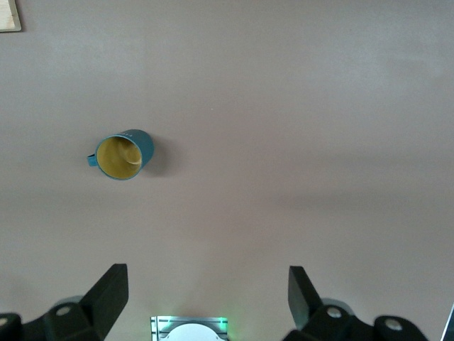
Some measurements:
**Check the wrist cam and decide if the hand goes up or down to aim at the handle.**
Move up in the image.

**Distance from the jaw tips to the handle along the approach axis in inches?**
13.4 inches in the pointing direction.

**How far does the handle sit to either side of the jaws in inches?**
I'd say 9.1 inches left.

